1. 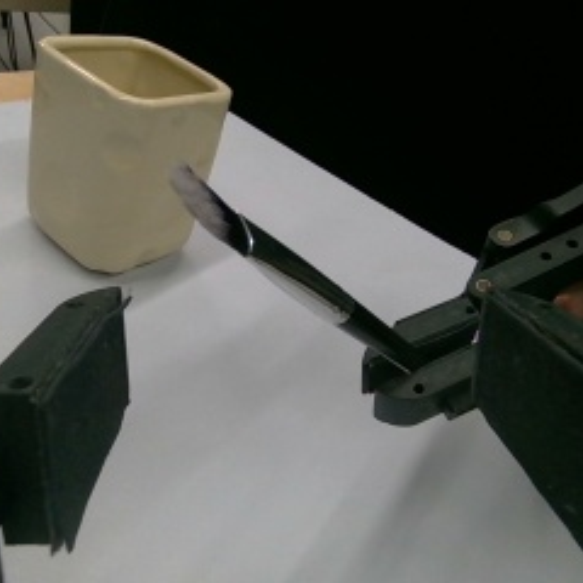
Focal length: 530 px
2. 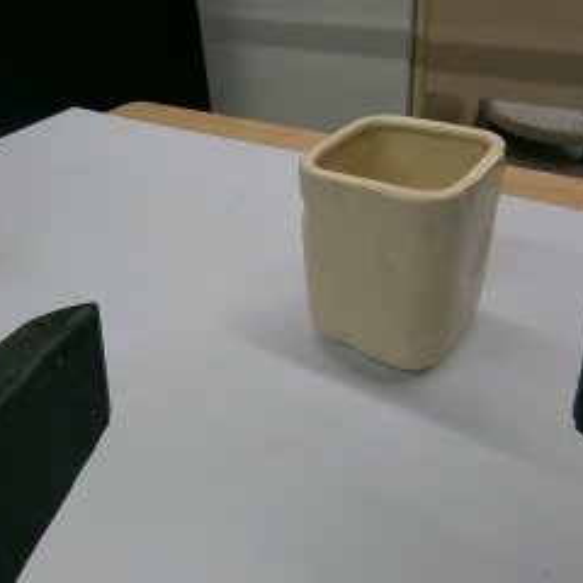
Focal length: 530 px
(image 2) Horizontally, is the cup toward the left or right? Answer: right
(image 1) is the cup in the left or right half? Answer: left
